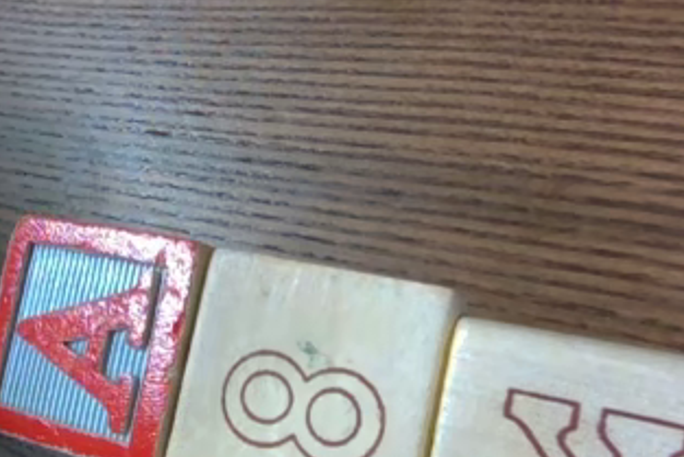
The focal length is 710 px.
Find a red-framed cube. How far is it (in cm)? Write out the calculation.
Position in the image: (101, 283)
Endpoints: (61, 451), (113, 228)
Size in pixels = sqrt((113 - 61)^2 + (451 - 228)^2) = 229 px
Physical size: about 2.9 cm
Distance from the camera = focal length * physical size / size in pixels = 710 * 2.9 / 229 = 9.0 cm
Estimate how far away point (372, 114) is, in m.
0.11
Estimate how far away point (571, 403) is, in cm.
6.8
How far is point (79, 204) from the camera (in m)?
0.13
